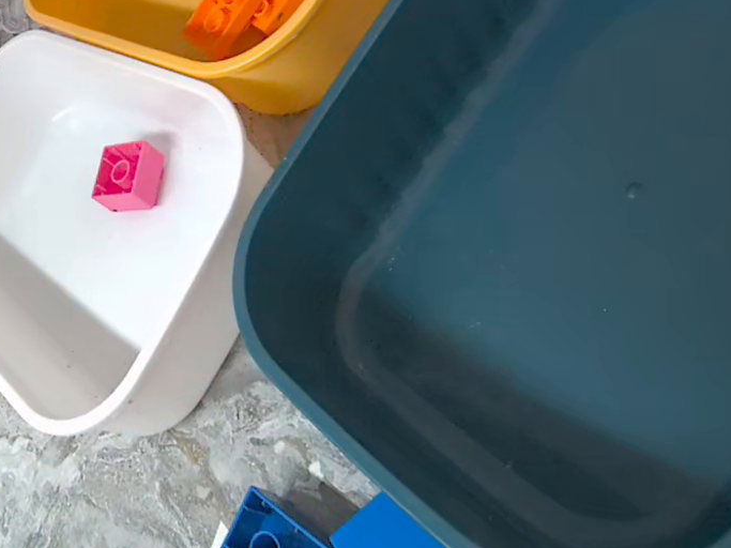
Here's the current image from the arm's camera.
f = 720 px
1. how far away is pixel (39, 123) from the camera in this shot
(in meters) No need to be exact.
0.44 meters
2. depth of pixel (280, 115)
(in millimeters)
376 millimeters
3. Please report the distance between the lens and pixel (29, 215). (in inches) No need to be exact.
17 inches
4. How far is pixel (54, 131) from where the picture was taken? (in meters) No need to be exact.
0.45 meters
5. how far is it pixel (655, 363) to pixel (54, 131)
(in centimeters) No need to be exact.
35 centimeters
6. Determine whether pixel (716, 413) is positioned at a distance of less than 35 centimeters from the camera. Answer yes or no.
yes
